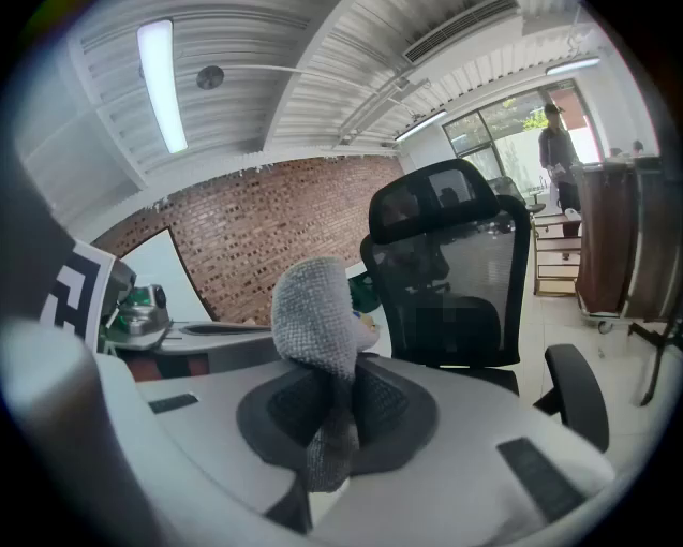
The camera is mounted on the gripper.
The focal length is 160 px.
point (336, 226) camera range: 8.1ft
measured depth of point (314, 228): 7.4ft
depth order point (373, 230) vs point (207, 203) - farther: Point (207, 203)
